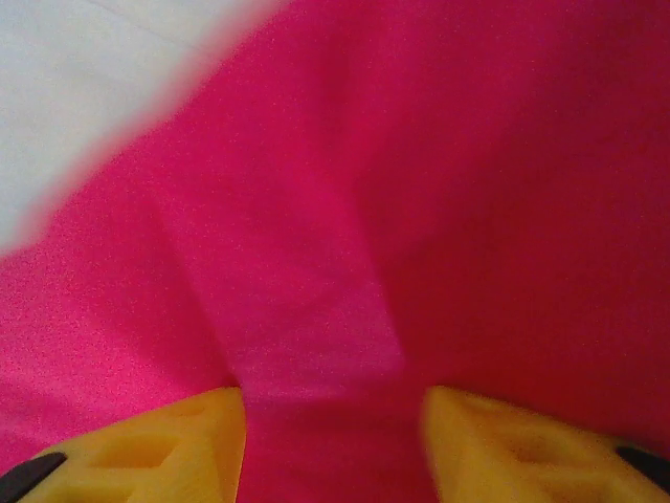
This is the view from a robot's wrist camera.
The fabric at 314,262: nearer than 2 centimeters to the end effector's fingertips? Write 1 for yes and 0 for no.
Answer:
0
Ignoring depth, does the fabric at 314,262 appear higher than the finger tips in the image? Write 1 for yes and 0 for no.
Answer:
1
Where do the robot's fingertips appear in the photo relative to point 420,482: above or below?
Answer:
above
